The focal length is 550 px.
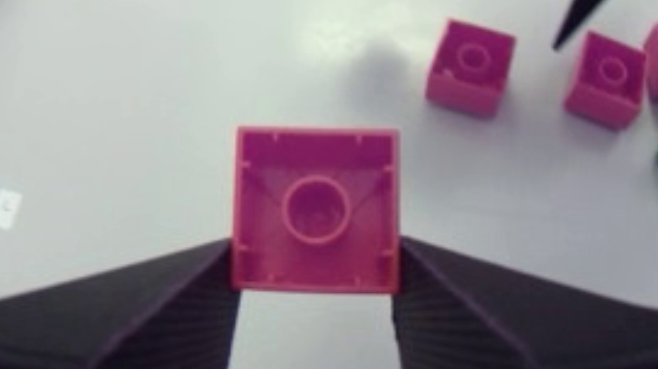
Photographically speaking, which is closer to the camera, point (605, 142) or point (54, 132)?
point (605, 142)

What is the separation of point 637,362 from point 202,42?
24.6 centimetres

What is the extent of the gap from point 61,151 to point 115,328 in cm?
21.3

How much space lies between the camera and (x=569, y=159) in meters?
0.218

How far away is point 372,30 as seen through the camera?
25.0cm

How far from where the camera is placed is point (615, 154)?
217 mm

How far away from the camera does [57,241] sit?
22.0 centimetres

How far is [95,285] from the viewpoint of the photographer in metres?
0.070

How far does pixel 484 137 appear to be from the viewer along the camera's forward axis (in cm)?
22.5

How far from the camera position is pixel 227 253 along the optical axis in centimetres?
9.9

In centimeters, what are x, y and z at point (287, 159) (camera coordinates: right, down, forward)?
(-0.8, -0.5, 10.8)

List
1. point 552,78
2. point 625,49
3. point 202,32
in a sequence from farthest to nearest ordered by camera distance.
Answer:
point 202,32 → point 552,78 → point 625,49

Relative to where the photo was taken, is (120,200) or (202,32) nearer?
(120,200)

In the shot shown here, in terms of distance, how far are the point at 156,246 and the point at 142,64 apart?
93 mm

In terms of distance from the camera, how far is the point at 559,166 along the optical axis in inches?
8.56

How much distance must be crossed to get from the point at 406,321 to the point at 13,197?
0.209 meters

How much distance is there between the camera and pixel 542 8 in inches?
9.80

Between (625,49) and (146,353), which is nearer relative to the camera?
(146,353)

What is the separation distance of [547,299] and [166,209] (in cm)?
18.4

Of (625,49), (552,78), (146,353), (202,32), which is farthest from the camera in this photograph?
(202,32)

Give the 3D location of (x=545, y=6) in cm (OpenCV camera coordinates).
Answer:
(10.9, -8.6, 24.9)

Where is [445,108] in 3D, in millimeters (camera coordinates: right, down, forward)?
(50, -32, 231)

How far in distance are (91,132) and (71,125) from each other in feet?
0.041
